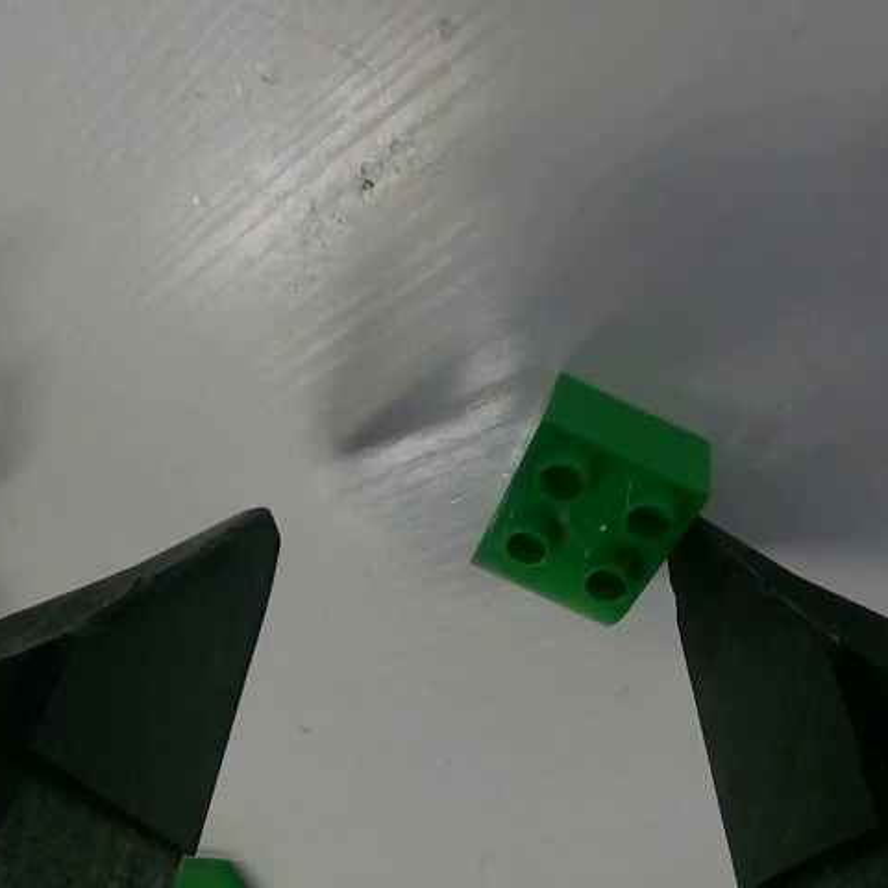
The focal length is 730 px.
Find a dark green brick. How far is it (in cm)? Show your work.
Location: (596, 504)
Edges: (555, 601), (644, 414)
Apparent size = sqrt((644 - 555)**2 + (601 - 414)**2) = 207 px
Actual size ~ 4.1 cm
Depth = focal length * actual size / apparent size = 730 * 4.1 / 207 = 14.5 cm
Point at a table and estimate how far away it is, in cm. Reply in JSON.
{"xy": [167, 222], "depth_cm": 14.2}
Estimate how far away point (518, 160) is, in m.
0.121
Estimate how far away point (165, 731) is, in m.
0.103
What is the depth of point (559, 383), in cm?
13.6
